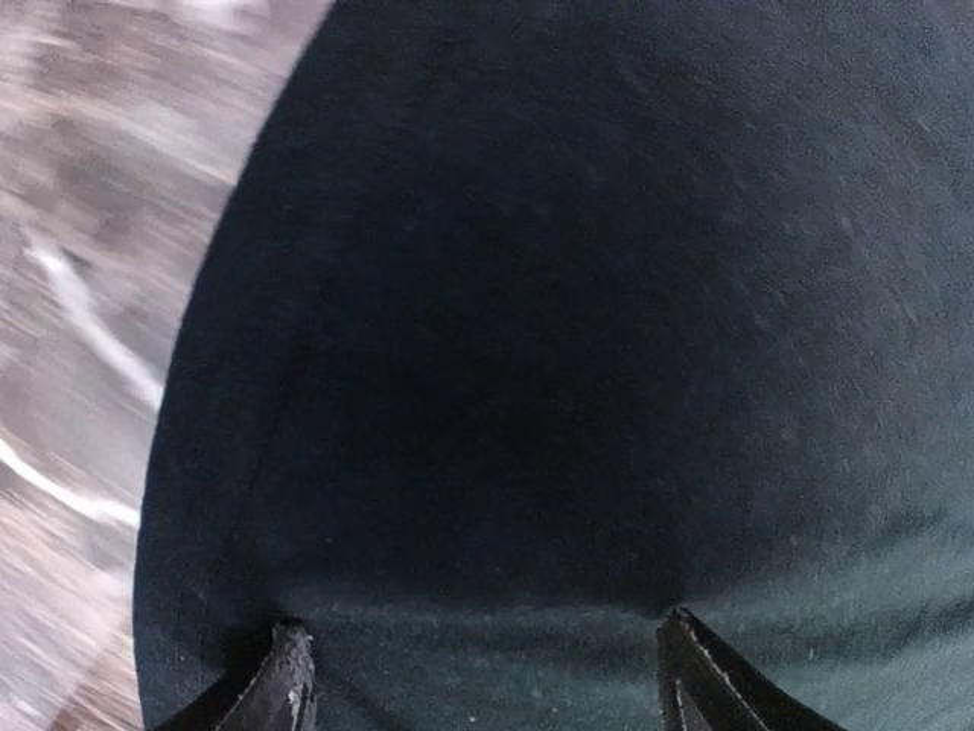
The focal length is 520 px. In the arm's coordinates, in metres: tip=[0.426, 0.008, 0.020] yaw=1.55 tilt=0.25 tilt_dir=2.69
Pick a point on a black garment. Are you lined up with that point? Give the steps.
Black garment: pixel (576, 308)
Going straight down, the gripper lands at: (484, 637)
Gap right in the image ≈ 0.016 m
Gap up in the image ≈ 0.064 m
Image right, in the arm's axes = (cos(yaw), sin(yaw)) = (cos(1.55), sin(1.55)) = (0.021, 1.000)
Image up, in the arm's axes = (-sin(yaw), cos(yaw)) = (-1.000, 0.021)
Move = gap right × image right + gap up × image up = 0.016 × (0.021, 1.000) + 0.064 × (-1.000, 0.021) = (-0.064, 0.017) m
Goal = tip + move = (0.426, 0.008) + (-0.064, 0.017) = (0.362, 0.025) m
Length of the move = √((-0.064)² + 0.017²) = 0.066 m
Lined up (within 0.02 m)? 0.066 ≥ 0.02, so no
